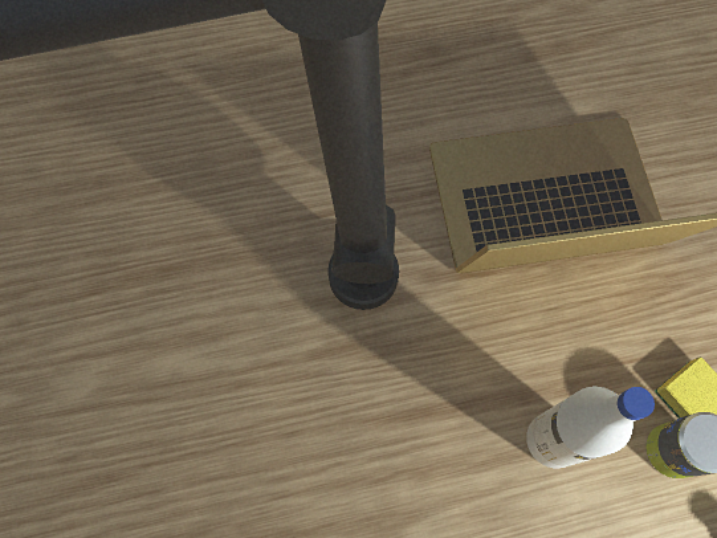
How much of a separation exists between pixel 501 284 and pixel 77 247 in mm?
648

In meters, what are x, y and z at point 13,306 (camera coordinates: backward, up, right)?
(-0.996, -0.056, -0.508)

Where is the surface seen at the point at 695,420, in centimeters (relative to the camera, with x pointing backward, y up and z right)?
(-82.9, -18.9, 41.9)

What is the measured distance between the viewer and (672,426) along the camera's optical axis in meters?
0.86

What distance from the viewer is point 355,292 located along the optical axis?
0.97 m

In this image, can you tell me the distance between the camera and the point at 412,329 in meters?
0.98

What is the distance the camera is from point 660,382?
0.96 m

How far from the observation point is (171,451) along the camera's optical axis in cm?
92.2

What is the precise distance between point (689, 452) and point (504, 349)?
272 mm

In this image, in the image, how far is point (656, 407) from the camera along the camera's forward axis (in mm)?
944

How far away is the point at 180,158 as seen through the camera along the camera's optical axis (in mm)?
1087

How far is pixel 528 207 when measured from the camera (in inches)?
41.05

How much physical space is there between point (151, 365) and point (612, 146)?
79.3 cm

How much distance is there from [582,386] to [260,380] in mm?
460

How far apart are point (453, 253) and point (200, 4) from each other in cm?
63.8

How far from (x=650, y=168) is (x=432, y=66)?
39.8 centimetres

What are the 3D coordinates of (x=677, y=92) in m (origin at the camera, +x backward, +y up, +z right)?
(-1.136, 0.301, 0.543)

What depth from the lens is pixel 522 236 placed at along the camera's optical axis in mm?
1026
